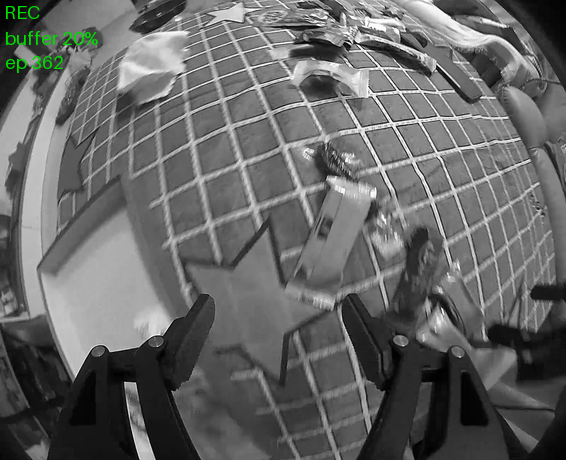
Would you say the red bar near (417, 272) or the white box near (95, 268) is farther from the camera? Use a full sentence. Of the red bar near (417, 272) and the white box near (95, 268), the camera is farther from the white box.
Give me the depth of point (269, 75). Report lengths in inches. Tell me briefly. Looking through the camera, point (269, 75) is about 7.2 in away.
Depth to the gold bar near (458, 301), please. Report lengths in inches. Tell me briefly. The gold bar near (458, 301) sits 5.5 in from the camera.
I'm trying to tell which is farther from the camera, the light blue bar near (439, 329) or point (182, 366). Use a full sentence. In this photo, of the light blue bar near (439, 329) and point (182, 366), the more distant one is the light blue bar near (439, 329).
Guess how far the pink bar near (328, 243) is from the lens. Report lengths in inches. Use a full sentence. By my estimate, the pink bar near (328, 243) is 6.2 in from the camera.
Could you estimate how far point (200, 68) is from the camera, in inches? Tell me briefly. The range from the camera to point (200, 68) is 7.7 in.
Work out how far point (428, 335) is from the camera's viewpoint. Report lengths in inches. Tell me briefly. Point (428, 335) sits 5.5 in from the camera.
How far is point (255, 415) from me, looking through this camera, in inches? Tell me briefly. Point (255, 415) lies at roughly 5.6 in from the camera.
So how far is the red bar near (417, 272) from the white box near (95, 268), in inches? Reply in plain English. Straight-line distance, the red bar near (417, 272) to the white box near (95, 268): 11.9 in.
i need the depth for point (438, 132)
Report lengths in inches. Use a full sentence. From where the picture was taken, point (438, 132) is about 6.3 in away.
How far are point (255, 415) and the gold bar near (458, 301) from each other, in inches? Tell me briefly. Point (255, 415) and the gold bar near (458, 301) are 8.0 in apart.
